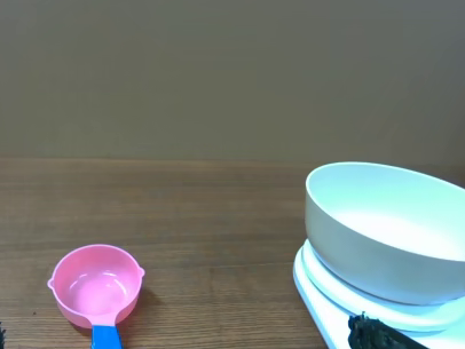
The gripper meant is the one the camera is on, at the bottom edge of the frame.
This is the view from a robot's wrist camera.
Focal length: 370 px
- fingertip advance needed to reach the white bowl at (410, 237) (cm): 25.0
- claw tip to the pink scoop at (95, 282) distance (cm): 26.5
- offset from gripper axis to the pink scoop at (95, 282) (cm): left 8.2, down 14.4
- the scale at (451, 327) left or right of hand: right
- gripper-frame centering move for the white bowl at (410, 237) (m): right 0.229, down 0.122
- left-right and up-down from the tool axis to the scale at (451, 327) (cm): right 22.1, down 15.3
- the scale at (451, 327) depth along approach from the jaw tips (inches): 6.2
